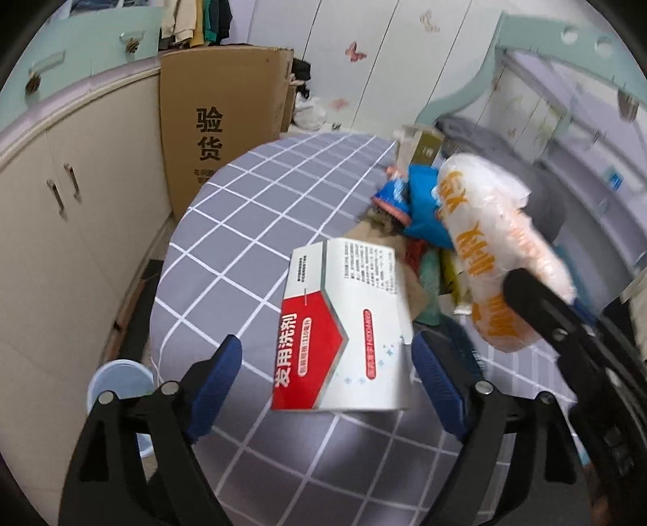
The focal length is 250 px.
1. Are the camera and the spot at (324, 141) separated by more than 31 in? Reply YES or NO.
NO
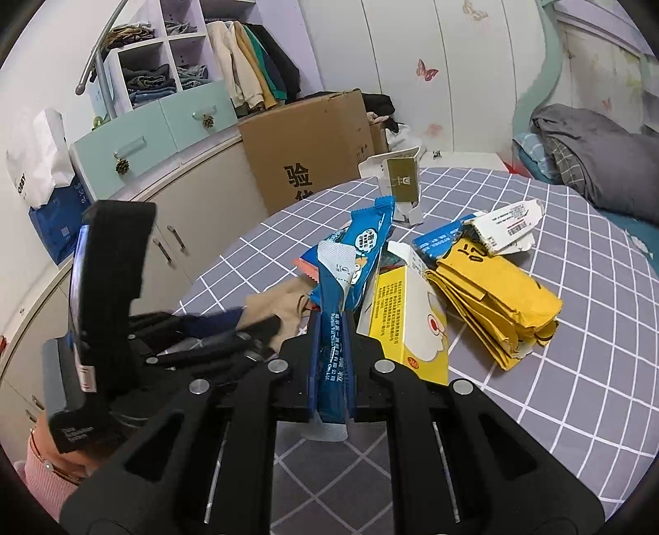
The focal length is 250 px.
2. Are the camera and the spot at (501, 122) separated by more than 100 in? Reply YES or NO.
NO
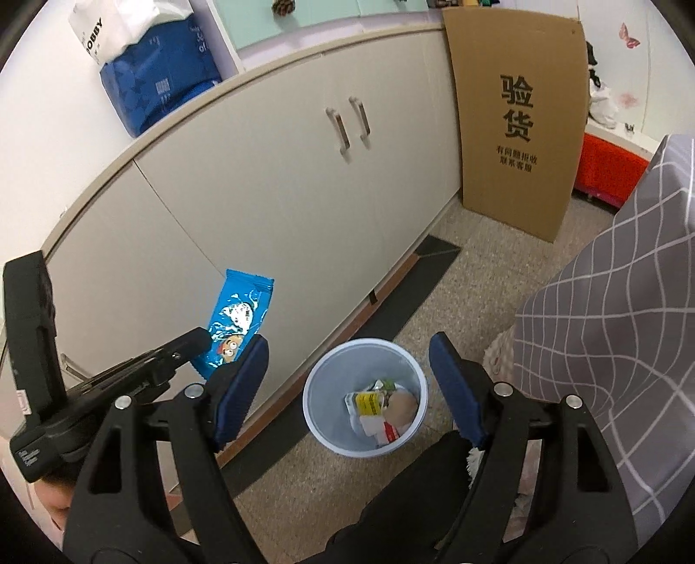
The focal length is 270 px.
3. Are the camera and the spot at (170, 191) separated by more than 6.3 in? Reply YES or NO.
YES
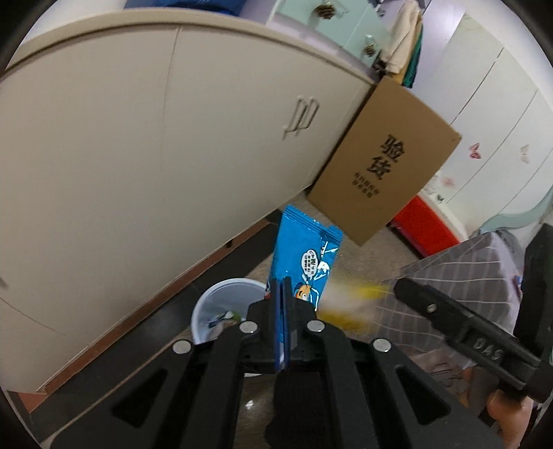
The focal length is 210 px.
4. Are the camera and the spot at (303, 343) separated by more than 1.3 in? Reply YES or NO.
YES
